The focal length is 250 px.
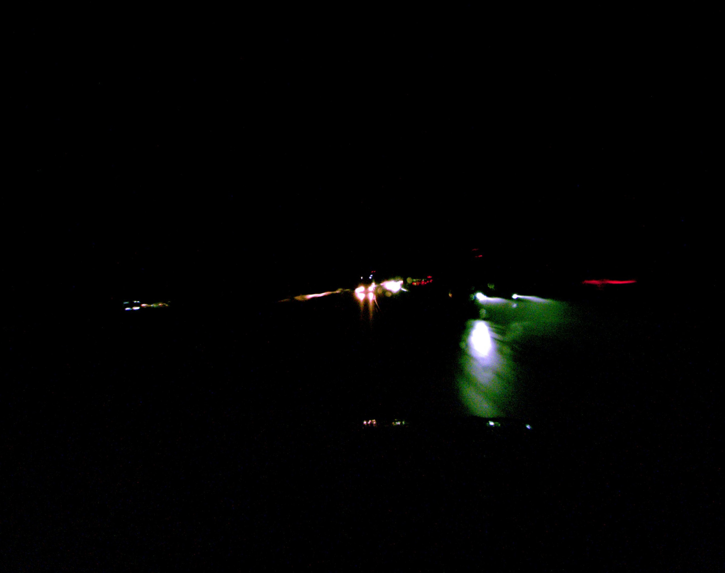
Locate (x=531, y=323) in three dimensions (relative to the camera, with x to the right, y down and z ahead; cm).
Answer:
(672, 136, 1023)

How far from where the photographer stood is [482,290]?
15504mm

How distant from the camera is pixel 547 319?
11468mm

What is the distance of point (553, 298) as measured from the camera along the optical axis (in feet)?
43.6

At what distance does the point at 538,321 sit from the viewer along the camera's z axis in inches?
424

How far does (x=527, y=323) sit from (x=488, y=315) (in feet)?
9.33

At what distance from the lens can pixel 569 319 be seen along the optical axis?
1111cm

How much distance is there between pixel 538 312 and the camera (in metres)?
14.3

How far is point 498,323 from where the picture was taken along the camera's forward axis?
1076cm

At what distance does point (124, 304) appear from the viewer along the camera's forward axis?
24.6 m

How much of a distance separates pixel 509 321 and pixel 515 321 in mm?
322

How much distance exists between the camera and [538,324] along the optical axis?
10062 mm

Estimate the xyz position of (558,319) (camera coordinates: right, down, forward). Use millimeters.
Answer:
(8669, 1319, 11344)

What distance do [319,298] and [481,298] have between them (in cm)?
2393

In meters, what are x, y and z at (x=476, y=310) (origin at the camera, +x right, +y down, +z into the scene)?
(6.54, 1.23, 14.81)
